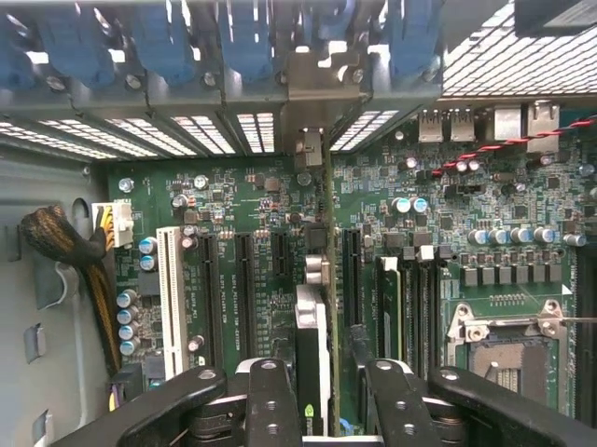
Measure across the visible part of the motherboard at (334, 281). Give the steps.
True size ≈ 27.0 cm
Edge pixels: (119, 300), (574, 261)
Size in the image = √((574 − 119)² + (300 − 261)²) = 457 px
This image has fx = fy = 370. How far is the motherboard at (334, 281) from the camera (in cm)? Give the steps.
Distance from the camera = focal length × true size ÷ size in the image = 370 × 27.0 ÷ 457 = 21.9 cm
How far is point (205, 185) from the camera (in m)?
0.21
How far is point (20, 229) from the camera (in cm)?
14.6
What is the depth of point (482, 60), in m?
0.13
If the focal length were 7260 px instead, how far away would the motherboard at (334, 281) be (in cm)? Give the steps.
Distance from the camera = focal length × true size ÷ size in the image = 7260 × 27.0 ÷ 457 = 428.9 cm
